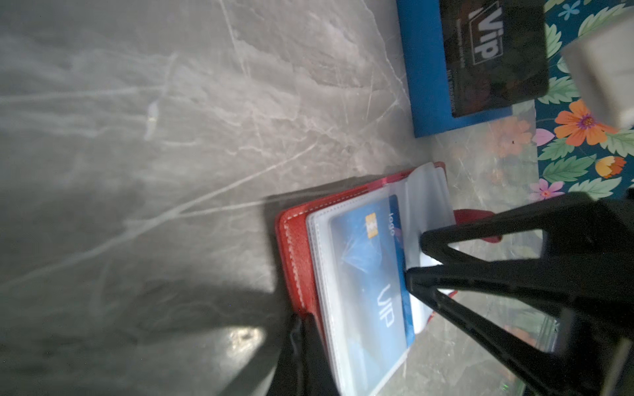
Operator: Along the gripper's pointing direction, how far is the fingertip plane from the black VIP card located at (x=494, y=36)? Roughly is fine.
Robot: about 10 centimeters
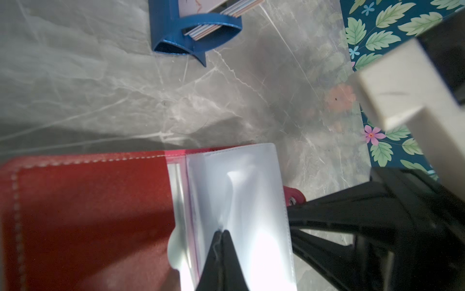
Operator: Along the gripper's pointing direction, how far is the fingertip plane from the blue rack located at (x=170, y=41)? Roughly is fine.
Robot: about 6 centimeters
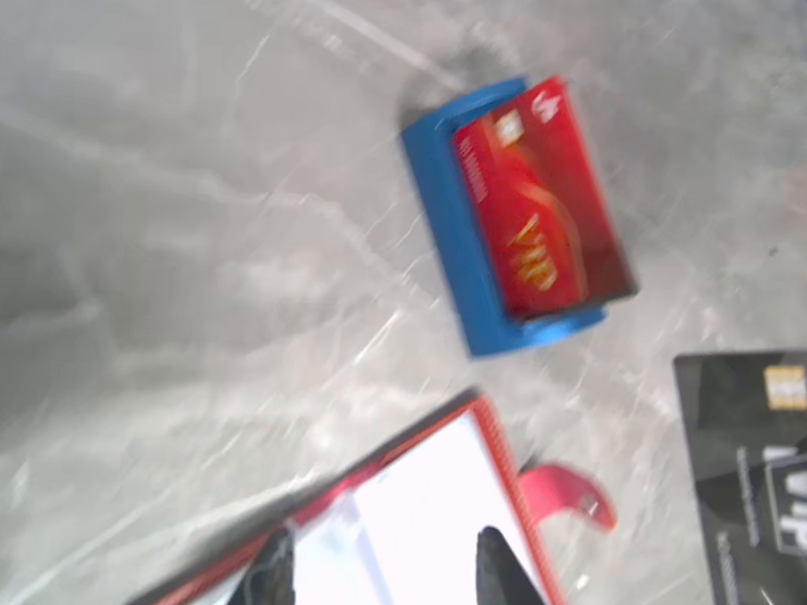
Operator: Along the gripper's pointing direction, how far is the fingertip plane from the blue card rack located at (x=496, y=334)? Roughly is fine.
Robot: about 12 centimeters
